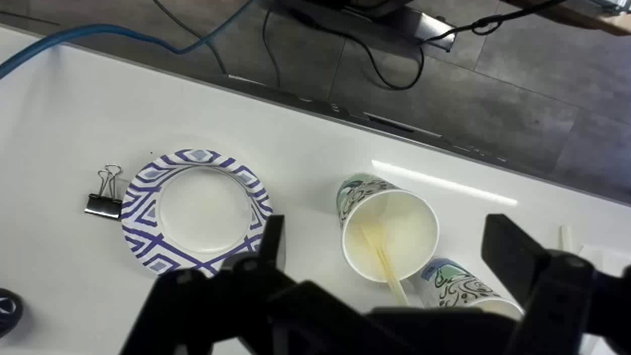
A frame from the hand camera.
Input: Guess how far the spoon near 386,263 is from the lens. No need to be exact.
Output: It's 0.35 m away.
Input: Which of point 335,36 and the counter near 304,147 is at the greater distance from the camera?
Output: I'd go with point 335,36.
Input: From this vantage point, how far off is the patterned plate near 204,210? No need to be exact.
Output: It's about 0.41 m away.
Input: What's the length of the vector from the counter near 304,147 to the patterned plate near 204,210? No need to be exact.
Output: The distance is about 0.13 m.
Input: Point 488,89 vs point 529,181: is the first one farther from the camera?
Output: yes
